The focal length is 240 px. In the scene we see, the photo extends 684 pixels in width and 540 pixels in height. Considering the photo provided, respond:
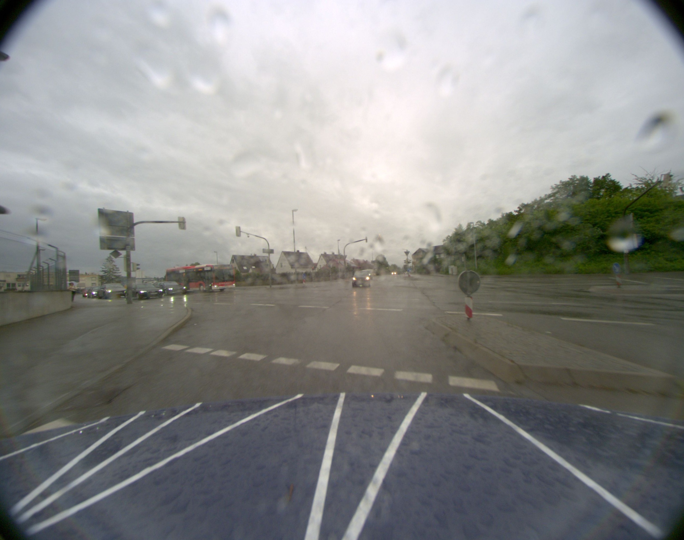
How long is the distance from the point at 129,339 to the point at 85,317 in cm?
619

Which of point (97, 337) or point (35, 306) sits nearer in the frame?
point (97, 337)

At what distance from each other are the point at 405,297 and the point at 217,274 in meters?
23.4

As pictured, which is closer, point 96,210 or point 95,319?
point 95,319

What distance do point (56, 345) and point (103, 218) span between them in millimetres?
13824

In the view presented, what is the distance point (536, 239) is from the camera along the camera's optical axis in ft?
99.3

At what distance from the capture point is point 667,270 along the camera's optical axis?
2091 centimetres

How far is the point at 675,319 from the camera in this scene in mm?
6642

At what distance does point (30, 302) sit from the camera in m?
8.72

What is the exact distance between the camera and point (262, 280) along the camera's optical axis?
154ft

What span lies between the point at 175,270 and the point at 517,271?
1701 inches

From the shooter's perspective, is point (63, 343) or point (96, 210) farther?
point (96, 210)

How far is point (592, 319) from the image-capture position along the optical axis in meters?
7.00

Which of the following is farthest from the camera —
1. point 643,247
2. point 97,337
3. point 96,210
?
point 643,247

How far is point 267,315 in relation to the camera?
9.32m

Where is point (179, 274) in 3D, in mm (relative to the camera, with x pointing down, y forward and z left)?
(208, 31293, 21300)

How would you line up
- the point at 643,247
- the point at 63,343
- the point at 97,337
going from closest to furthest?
the point at 63,343 → the point at 97,337 → the point at 643,247

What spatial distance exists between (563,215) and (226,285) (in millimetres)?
41752

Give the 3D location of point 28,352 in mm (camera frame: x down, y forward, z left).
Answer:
(1745, 5239, 6876)

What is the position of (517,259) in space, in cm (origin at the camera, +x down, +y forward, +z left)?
(-174, 3258, -2361)

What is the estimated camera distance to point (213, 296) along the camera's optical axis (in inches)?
798

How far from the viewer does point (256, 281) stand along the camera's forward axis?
4738 cm

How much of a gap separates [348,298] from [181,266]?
1009 inches
